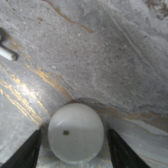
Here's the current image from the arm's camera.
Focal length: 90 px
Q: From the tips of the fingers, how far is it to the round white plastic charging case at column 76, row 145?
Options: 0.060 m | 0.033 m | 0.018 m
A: 0.018 m
